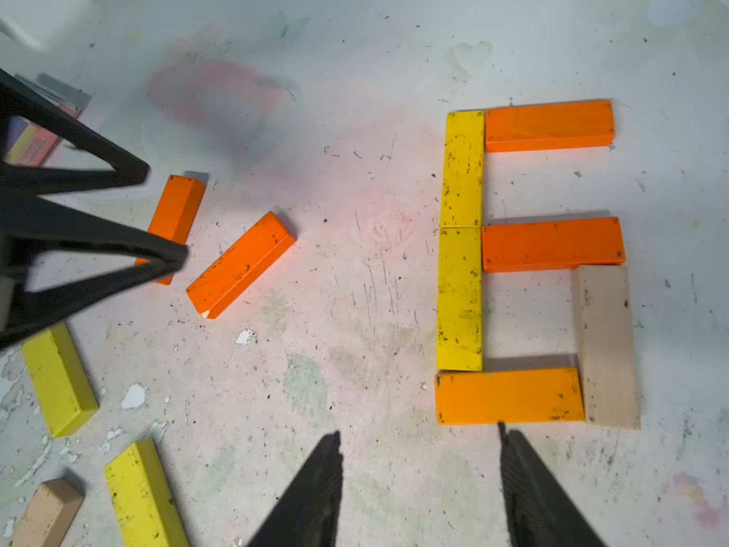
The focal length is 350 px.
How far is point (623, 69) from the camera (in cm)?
27.6
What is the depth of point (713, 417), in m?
0.202
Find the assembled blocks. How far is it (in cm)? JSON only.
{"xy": [461, 248], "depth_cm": 24.6}
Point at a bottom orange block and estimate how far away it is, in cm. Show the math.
Pixel: (508, 398)
Endpoints: (435, 398), (581, 394)
Apparent size = sqrt((581 - 435)^2 + (398 - 394)^2) = 146 px
Actual size: about 8.7 cm
Depth = focal length * actual size / apparent size = 350 * 8.7 / 146 = 20.9 cm
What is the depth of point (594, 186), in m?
0.254
